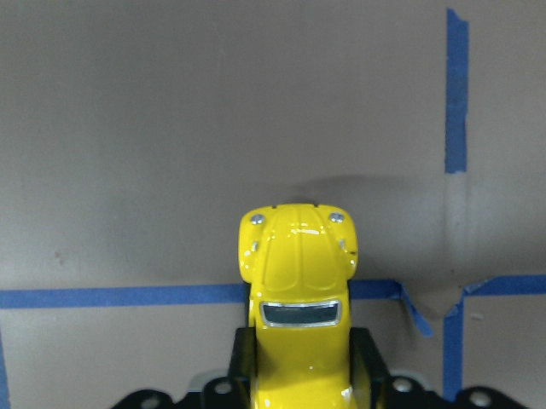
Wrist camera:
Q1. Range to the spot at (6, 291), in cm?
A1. 20.9 cm

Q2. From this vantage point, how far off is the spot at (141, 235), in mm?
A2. 203 mm

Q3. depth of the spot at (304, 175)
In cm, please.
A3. 19.6 cm

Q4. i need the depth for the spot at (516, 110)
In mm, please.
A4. 189 mm

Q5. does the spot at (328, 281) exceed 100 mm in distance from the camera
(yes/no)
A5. yes

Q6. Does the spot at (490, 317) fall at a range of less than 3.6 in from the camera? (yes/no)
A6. no

